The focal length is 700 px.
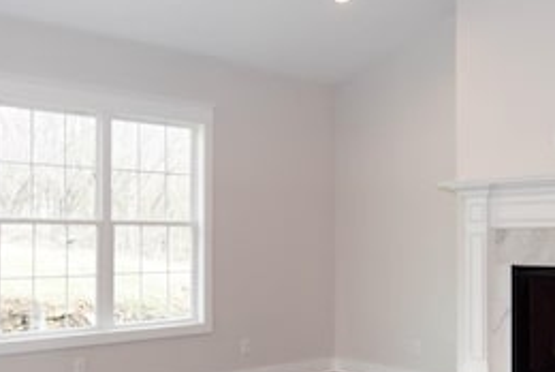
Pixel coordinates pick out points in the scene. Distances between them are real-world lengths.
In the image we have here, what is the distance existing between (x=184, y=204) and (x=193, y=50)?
1353mm

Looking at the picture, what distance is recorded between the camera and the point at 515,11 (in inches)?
205

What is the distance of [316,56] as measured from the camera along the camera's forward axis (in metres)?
6.71

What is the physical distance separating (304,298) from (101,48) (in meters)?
3.09

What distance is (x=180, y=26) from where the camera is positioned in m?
5.81

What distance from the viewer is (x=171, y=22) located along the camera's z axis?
18.7 feet

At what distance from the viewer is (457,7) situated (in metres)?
5.57

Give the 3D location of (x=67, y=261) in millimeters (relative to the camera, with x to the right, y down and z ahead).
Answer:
(-1668, 607, 5499)

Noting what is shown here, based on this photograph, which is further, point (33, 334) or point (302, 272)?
point (302, 272)

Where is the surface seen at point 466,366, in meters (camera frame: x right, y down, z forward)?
(1.40, 1.35, 5.15)

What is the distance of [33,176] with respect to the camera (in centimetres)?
535

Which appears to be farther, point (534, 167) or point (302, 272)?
point (302, 272)

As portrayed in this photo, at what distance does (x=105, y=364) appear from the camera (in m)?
5.56

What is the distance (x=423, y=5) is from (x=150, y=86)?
2387 mm

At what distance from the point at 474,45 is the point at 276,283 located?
2.87m

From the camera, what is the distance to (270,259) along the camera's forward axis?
677 cm

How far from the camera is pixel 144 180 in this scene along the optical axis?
6.04 meters

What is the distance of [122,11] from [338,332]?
383cm

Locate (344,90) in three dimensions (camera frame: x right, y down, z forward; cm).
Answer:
(69, -96, 733)

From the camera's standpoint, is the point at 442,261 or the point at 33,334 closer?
the point at 33,334

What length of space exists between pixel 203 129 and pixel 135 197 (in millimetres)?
915
